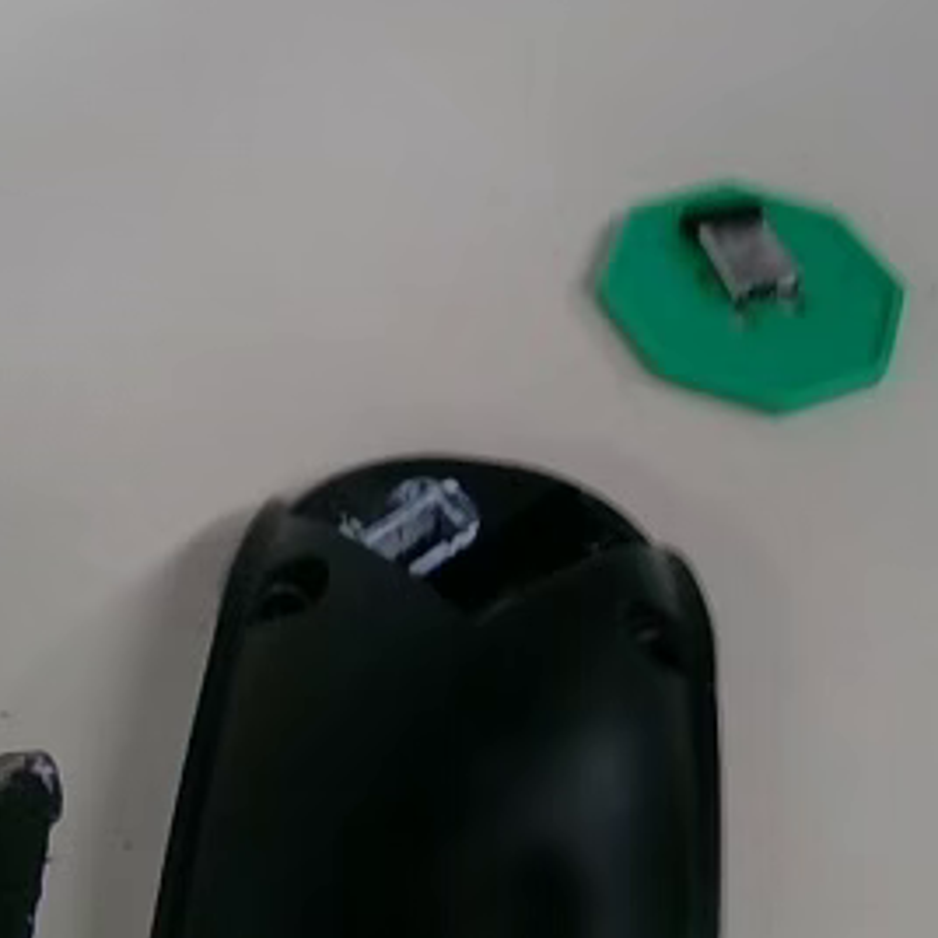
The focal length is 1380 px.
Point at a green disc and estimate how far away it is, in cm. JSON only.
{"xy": [792, 348], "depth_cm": 21.0}
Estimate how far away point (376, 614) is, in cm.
15.5
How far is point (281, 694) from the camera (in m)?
0.150
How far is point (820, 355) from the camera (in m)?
0.210
